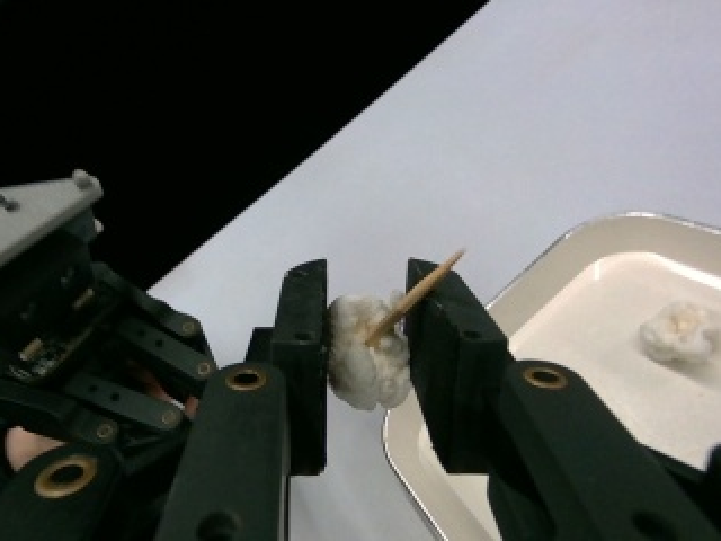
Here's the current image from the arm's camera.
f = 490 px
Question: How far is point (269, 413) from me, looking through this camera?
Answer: roughly 6.2 centimeters

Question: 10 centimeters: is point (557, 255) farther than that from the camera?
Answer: yes

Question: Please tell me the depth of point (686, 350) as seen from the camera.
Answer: roughly 16.8 centimeters

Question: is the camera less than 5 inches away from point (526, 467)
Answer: yes

